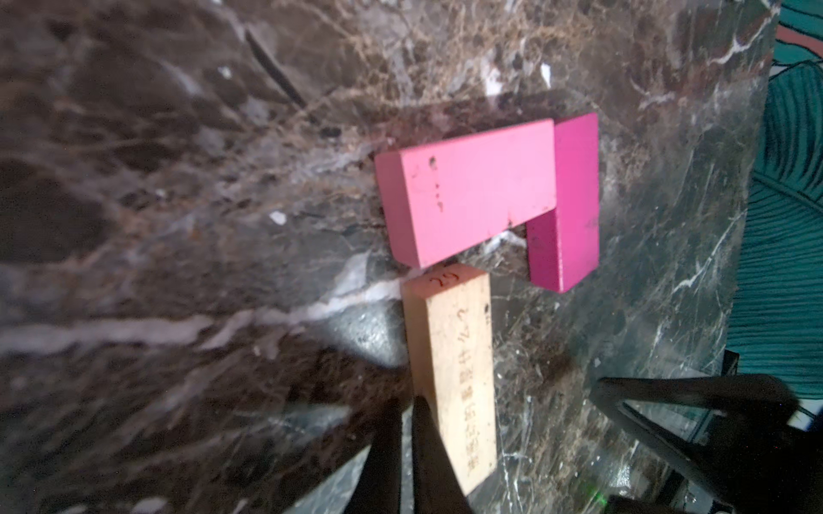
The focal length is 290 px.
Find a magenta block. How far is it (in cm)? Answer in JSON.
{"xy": [574, 199], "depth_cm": 10.9}
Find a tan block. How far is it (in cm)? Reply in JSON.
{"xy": [459, 364], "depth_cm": 9.0}
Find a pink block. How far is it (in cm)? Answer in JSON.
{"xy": [476, 191], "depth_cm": 8.1}
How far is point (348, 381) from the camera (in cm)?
8.6
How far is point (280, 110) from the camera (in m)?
0.07
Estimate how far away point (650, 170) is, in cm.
17.4
